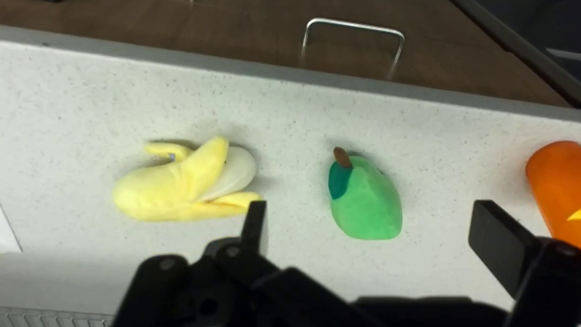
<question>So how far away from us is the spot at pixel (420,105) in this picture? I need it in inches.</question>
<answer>The depth is 12.4 inches.</answer>
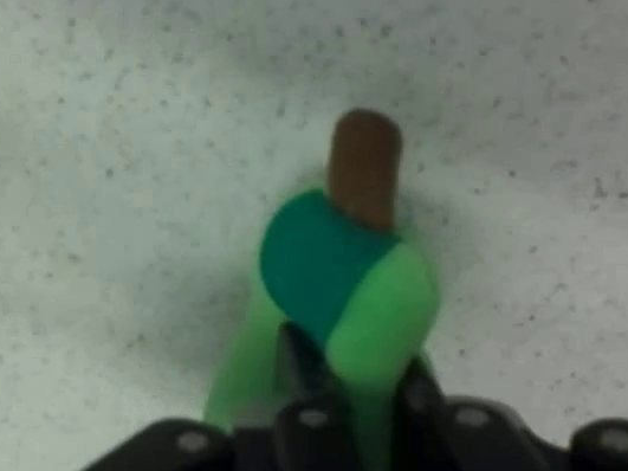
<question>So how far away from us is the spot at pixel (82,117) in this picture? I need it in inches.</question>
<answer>The depth is 7.1 inches.</answer>
